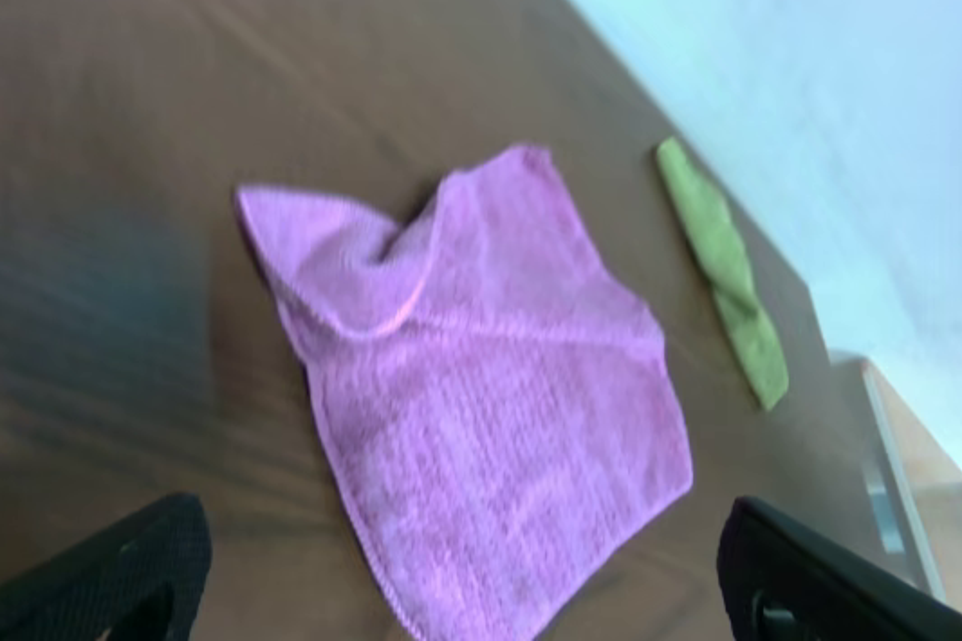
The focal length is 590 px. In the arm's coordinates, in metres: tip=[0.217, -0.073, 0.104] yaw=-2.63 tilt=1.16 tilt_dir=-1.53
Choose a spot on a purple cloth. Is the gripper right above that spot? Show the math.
Purple cloth: pixel (477, 342)
Spot straight below the gripper: (160, 566)
Error right in the image: about 0.129 m
Error up in the image: about 0.116 m
Image right, in the arm's axes = (cos(yaw), sin(yaw)) = (cos(-2.63), sin(-2.63)) = (-0.872, -0.490)
Image up, in the arm's axes = (-sin(yaw), cos(yaw)) = (0.490, -0.872)
Move = error right * image right + error up * image up = 0.129 * (-0.872, -0.490) + 0.116 * (0.490, -0.872) = (-0.056, -0.164) m
New position = tip + move = (0.217, -0.073) + (-0.056, -0.164) = (0.161, -0.237) m
Length of the move = sqrt((-0.056)^2 + (-0.164)^2) = 0.173 m
Lined up (within 0.02 m)? 0.173 >= 0.02, so no
